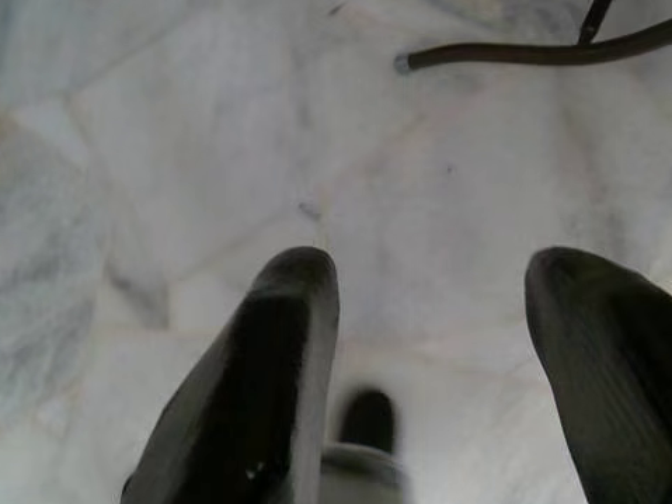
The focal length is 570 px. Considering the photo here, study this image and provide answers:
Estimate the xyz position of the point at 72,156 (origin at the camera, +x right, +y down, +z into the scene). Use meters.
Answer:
(-0.362, -0.131, 0.787)

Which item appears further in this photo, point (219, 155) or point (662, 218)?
point (219, 155)

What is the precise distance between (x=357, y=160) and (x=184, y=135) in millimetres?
239

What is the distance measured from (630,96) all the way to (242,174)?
1.652 feet

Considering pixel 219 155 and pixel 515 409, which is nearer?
pixel 515 409

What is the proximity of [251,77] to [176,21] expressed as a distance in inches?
6.30

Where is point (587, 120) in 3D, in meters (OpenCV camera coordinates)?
(0.314, -0.164, 0.689)

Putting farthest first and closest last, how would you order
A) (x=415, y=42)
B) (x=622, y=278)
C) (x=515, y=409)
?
(x=415, y=42) > (x=515, y=409) > (x=622, y=278)

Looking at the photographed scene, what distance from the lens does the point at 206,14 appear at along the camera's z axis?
2.649 ft

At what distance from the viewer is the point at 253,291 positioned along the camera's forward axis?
0.266 ft

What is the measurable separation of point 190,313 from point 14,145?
1.186 ft

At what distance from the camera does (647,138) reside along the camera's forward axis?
2.219 ft

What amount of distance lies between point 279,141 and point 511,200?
304 millimetres

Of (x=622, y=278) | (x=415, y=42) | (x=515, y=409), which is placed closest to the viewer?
(x=622, y=278)

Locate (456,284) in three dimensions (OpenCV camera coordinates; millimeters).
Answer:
(146, 39, 679)

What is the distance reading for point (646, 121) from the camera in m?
0.680

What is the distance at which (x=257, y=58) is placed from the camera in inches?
30.39

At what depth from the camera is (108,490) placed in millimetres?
704

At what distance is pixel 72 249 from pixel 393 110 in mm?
459

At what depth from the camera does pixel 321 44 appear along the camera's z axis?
0.759 metres

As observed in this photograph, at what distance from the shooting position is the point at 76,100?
2.658 ft

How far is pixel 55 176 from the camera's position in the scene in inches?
30.83
